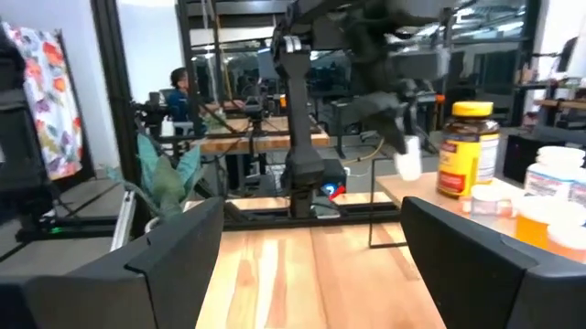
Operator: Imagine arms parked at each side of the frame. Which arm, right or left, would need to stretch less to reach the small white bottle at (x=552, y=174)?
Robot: right
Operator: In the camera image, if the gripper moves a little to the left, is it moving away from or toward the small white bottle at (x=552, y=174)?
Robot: away from
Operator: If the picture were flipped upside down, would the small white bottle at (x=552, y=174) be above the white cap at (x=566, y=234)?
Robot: no
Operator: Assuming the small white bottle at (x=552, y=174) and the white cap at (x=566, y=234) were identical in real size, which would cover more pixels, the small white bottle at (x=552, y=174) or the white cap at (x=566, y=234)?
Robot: the white cap
